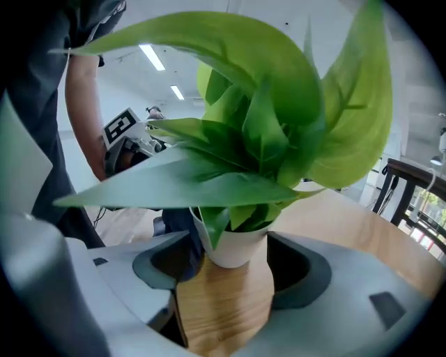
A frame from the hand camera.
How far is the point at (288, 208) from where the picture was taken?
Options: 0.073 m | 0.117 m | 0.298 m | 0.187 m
0.298 m

